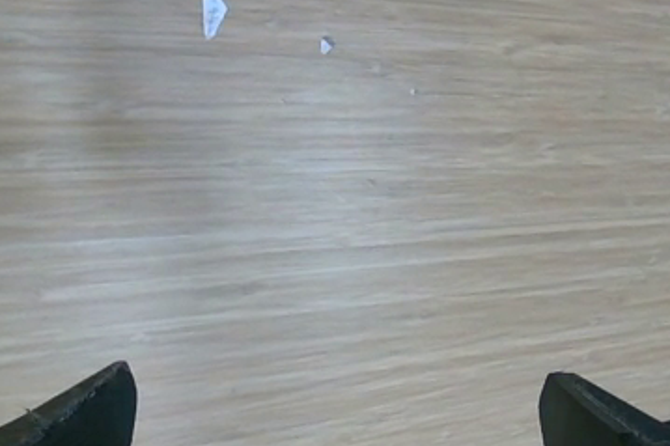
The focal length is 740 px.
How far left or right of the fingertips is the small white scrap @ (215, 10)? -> 4.9cm left
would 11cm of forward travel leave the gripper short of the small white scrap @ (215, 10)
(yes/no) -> yes
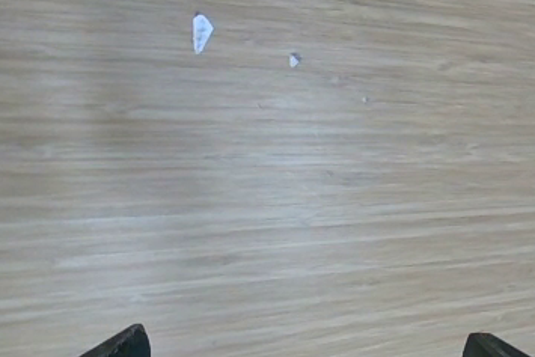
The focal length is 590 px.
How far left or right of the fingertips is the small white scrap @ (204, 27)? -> 4.9cm left
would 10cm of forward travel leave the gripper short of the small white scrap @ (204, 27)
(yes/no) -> yes
